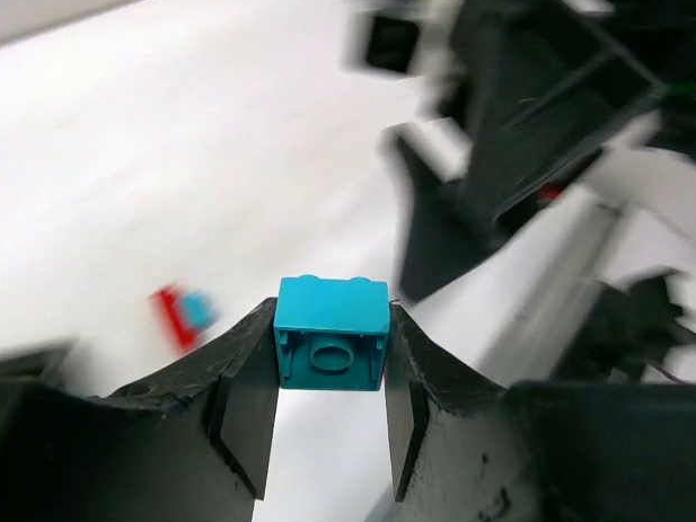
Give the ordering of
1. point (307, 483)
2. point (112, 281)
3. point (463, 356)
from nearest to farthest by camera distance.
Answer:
point (307, 483) → point (112, 281) → point (463, 356)

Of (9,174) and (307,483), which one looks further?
(9,174)

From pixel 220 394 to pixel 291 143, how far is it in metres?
0.56

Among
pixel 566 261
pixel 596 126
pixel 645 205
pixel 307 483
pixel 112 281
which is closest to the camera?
pixel 596 126

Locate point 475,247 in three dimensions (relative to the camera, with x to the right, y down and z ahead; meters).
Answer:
(0.070, -0.007, 0.244)

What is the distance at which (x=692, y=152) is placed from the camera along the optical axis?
9.60 inches

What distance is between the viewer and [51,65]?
0.57 metres

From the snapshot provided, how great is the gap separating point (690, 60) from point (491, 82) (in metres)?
0.14

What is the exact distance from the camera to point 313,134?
2.051 feet

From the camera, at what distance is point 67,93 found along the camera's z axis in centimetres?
55.8

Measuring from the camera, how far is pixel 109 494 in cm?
4.9

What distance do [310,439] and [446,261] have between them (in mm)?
281

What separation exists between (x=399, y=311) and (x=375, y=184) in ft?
1.62

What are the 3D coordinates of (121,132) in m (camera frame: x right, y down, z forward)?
(-0.282, -0.160, 0.550)

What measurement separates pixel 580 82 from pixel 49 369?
0.41 metres

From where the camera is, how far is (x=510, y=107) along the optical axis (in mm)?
157

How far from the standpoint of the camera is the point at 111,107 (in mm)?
564

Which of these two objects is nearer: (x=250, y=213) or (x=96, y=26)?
(x=250, y=213)

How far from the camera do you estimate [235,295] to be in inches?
19.14

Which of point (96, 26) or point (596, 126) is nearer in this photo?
point (596, 126)

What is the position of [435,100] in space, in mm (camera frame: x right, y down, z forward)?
(51, -93, 256)

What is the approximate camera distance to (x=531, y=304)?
59.7 centimetres

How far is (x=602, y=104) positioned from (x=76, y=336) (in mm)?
464
